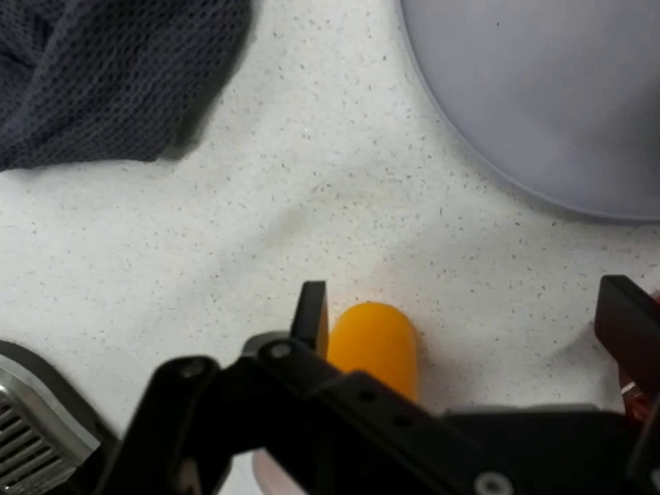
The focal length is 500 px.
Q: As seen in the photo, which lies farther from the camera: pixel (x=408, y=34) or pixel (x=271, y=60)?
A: pixel (x=271, y=60)
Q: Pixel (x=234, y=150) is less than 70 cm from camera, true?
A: yes
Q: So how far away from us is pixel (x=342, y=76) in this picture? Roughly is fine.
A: 27 cm
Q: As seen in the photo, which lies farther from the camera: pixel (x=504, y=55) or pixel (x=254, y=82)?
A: pixel (x=254, y=82)
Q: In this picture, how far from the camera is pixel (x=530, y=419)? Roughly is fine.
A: 9 cm
